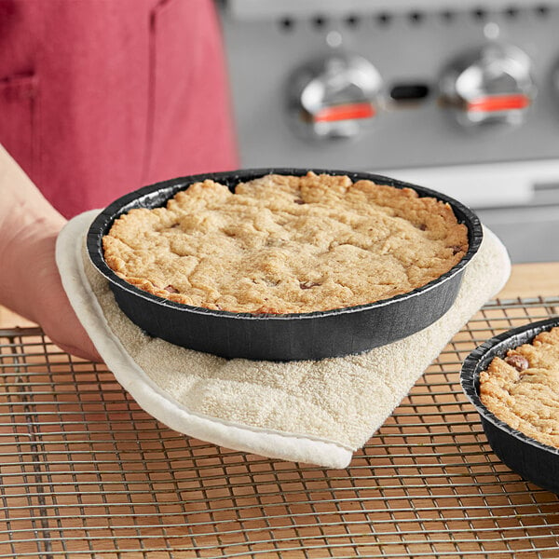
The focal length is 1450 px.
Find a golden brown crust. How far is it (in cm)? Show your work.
Position in the image: (285, 245)
Opposite edges: (106, 251), (467, 237)
Size in the image = √((467 − 106)² + (251 − 237)²) = 361 px
Actual size ≈ 18.1 cm
Depth = focal length × actual size ÷ size in the image = 1450 × 18.1 ÷ 361 = 72.7 cm
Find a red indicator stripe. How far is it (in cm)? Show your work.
Position in the image: (498, 102)
Opposite edges: (467, 106), (529, 100)
Size in the image = √((529 − 467)² + (106 − 100)²) = 62 px
Actual size ≈ 5.2 cm
Depth = focal length × actual size ÷ size in the image = 1450 × 5.2 ÷ 62 = 121.6 cm
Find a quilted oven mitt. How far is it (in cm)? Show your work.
Position in the image: (265, 389)
Opposite edges: (102, 356), (415, 378)
Size in the image = √((415 − 102)² + (378 − 356)²) = 314 px
Actual size ≈ 14.2 cm
Depth = focal length × actual size ÷ size in the image = 1450 × 14.2 ÷ 314 = 65.6 cm
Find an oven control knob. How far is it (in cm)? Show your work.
Position in the image: (489, 86)
Opposite edges: (442, 99), (530, 74)
Size in the image = √((530 − 442)² + (99 − 74)²) = 91 px
Actual size ≈ 7.5 cm
Depth = focal length × actual size ÷ size in the image = 1450 × 7.5 ÷ 91 = 119.5 cm
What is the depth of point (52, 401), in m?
0.72
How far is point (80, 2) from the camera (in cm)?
100.1
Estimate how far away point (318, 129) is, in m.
1.17
